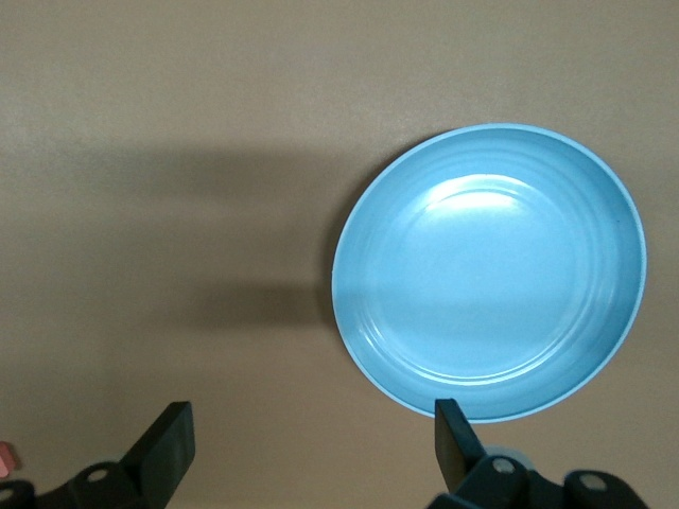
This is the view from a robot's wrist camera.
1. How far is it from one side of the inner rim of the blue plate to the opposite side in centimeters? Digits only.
18.9
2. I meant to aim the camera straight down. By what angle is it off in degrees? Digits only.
13
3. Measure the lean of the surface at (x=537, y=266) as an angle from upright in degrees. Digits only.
89
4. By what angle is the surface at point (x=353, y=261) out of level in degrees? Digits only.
37
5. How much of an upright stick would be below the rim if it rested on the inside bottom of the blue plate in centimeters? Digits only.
2.2
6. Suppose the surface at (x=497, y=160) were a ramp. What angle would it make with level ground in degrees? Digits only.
20
